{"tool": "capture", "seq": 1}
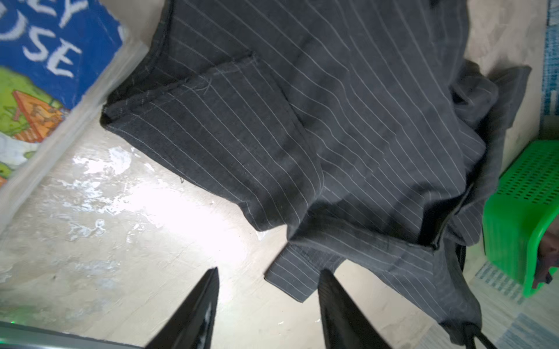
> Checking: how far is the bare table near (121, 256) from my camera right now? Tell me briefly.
Close to 178 millimeters.
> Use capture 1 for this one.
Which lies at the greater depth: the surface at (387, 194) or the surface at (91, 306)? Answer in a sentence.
It's the surface at (387, 194).
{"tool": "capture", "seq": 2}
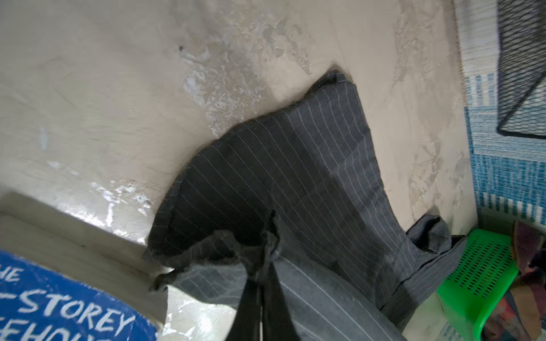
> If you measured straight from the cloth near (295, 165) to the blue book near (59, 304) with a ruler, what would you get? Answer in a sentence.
It's about 206 millimeters.
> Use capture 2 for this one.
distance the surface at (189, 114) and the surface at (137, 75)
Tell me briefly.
approx 42 millimeters
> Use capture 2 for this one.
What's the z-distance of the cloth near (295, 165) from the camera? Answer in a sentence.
The cloth near (295, 165) sits about 206 millimeters away.
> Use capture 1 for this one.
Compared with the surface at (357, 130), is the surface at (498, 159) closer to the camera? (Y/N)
N
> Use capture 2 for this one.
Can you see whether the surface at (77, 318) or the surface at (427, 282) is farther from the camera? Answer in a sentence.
That would be the surface at (427, 282).
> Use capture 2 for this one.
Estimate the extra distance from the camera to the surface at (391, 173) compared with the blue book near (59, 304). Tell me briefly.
173 millimeters behind.
